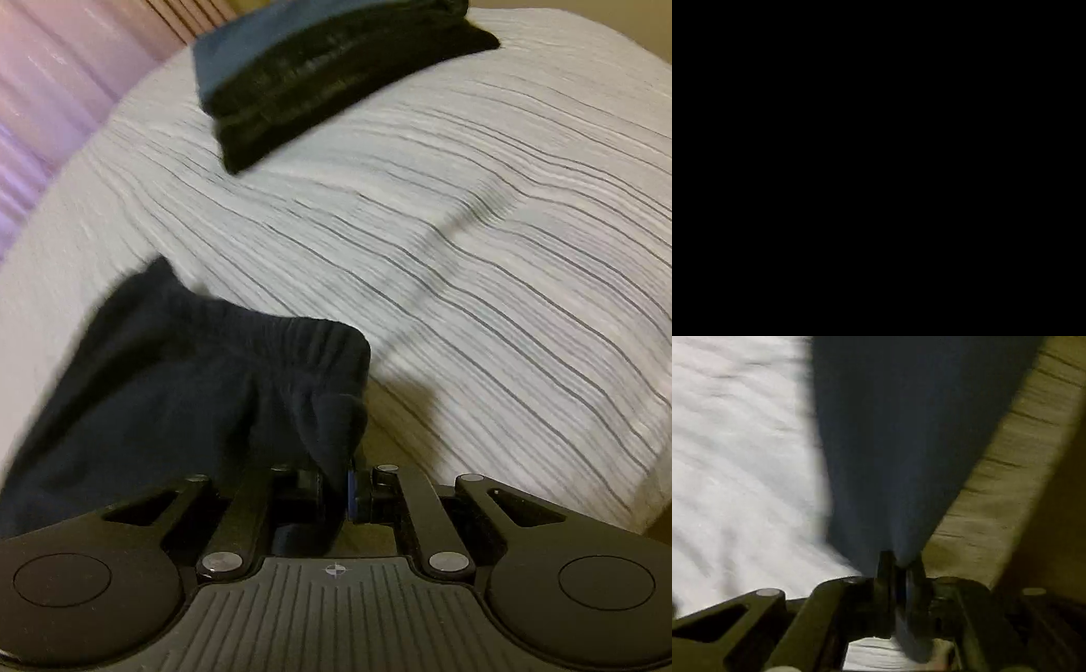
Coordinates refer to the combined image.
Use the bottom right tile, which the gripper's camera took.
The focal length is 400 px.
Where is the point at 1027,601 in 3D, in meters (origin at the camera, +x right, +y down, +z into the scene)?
(0.035, 0.024, 0.090)

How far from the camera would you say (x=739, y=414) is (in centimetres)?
23.6

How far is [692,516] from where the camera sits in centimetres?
27.7

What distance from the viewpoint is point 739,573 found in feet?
0.914

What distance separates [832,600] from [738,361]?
18.0 cm

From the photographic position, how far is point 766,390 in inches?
8.86

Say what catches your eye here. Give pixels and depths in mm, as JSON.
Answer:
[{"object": "striped white bedspread", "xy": [704, 402], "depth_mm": 239}]

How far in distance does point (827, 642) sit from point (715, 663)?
0.92 inches

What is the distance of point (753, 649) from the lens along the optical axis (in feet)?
0.252

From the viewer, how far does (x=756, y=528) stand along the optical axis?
0.261m

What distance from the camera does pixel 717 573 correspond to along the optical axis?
0.288 m

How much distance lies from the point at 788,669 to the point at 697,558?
0.841ft

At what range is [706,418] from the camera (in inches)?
9.59

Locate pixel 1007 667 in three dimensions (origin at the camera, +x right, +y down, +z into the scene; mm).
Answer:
(22, 30, 65)
